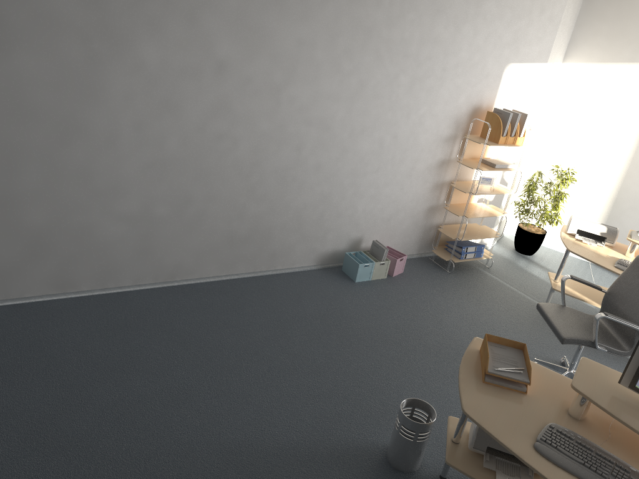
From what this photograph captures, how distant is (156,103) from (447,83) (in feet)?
8.87

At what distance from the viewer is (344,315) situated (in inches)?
182

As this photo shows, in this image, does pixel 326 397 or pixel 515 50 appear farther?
pixel 515 50

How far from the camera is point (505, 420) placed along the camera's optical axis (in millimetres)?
2620

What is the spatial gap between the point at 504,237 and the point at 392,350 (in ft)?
11.0

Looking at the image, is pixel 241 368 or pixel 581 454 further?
pixel 241 368

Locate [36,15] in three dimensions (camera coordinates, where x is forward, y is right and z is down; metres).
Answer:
(3.34, -1.71, -1.35)

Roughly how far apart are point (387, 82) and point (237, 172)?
1.54 meters

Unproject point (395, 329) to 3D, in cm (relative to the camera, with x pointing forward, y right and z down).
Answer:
(458, 63, 74)

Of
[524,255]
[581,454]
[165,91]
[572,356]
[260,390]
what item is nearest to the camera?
[581,454]

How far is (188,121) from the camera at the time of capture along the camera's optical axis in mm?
4089

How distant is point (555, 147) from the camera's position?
6.61 m

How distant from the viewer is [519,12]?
17.1ft

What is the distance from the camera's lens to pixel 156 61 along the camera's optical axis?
3.80 metres

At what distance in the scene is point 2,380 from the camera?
3308 millimetres

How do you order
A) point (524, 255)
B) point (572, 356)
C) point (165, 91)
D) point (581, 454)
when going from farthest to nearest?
point (524, 255) > point (572, 356) > point (165, 91) > point (581, 454)

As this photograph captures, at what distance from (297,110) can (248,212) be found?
3.09 feet

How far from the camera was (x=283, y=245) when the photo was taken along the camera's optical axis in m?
5.04

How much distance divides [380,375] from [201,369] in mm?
1259

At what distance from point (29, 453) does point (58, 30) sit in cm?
247

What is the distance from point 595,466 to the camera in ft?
7.88

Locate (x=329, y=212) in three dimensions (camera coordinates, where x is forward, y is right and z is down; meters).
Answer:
(5.14, 0.10, -0.25)

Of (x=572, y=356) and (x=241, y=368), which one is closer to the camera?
(x=241, y=368)
